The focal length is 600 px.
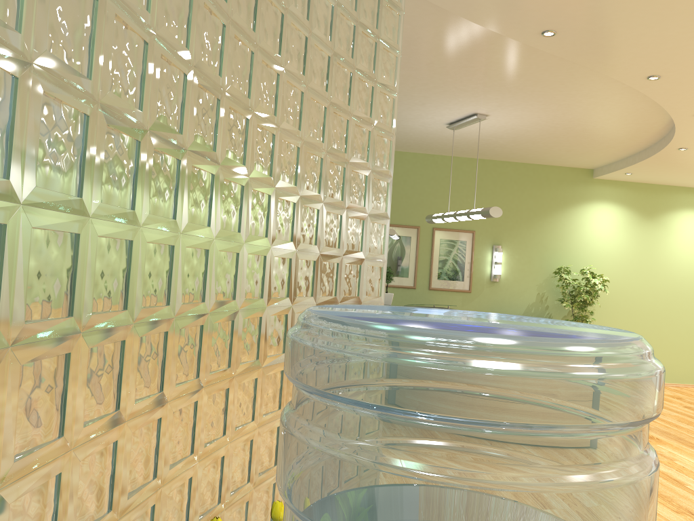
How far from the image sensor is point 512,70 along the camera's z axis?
18.3 feet

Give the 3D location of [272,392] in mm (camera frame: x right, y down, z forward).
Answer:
(-258, 458, 2089)

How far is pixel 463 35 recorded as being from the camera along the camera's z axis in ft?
15.9

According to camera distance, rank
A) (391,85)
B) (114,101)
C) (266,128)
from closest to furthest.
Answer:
1. (114,101)
2. (266,128)
3. (391,85)

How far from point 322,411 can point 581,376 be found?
18cm

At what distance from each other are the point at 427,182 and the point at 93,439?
8832 mm

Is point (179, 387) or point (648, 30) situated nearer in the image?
point (179, 387)

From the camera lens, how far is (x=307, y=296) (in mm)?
2298

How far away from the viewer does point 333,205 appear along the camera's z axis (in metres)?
2.44

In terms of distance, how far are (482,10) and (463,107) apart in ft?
9.43

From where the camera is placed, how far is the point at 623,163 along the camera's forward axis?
898 centimetres

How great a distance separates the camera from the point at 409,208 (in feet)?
31.4

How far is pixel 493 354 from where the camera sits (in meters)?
0.37

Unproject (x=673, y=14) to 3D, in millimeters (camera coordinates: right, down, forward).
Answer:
(2123, -1598, 3910)

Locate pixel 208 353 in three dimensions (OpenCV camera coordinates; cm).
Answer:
(-38, 25, 163)

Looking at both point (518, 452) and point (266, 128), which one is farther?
point (266, 128)

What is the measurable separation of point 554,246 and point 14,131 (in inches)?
386

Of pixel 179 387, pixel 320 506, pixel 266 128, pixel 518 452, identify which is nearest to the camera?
pixel 518 452

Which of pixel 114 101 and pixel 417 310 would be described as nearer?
pixel 417 310

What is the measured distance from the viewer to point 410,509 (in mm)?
372

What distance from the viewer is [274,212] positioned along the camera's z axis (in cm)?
201

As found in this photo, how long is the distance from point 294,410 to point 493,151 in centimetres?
910

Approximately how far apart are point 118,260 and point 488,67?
5.04 metres
